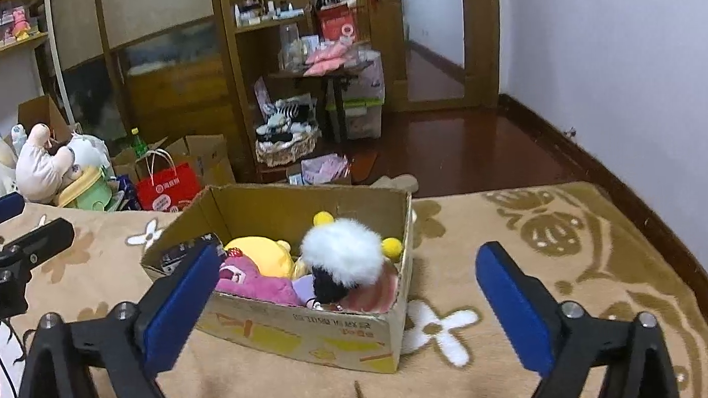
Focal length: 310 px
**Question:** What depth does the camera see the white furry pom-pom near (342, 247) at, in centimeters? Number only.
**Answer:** 20.3

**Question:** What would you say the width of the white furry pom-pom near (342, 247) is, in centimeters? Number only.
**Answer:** 5.9

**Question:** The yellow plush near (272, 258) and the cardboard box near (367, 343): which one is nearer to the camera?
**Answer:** cardboard box

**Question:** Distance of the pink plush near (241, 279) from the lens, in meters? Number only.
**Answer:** 0.258

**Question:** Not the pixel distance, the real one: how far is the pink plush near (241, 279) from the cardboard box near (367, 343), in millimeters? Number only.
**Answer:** 128

